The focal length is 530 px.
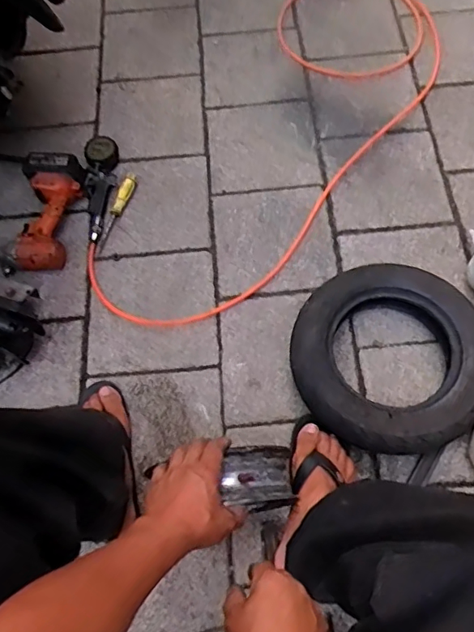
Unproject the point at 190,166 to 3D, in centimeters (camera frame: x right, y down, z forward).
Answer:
(-9.9, -31.9, 112.8)

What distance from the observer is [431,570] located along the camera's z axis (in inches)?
18.55

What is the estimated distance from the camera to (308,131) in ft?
3.781

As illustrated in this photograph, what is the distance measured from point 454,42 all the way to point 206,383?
1.001m

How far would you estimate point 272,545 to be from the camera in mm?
832

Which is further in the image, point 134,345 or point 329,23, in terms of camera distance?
point 329,23

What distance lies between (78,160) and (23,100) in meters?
0.144

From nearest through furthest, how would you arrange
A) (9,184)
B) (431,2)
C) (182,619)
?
(182,619) → (9,184) → (431,2)

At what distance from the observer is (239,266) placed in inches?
40.33

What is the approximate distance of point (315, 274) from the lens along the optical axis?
1.025m

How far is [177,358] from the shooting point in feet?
3.179

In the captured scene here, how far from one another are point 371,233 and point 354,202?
7.6 cm

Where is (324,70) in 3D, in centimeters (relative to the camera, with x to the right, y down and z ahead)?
(20.5, -57.4, 123.7)

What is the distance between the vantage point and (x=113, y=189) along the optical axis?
1113mm

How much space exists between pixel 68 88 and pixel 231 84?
364 mm

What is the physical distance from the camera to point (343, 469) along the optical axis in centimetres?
83.2

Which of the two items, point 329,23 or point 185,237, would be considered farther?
point 329,23

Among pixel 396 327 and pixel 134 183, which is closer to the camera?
pixel 396 327

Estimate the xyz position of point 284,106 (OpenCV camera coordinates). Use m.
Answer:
(0.107, -0.468, 1.180)

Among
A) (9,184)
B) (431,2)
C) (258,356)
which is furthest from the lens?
(431,2)

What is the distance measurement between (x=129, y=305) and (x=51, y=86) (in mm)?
509

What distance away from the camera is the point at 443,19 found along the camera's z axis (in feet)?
4.199

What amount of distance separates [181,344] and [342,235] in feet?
1.262
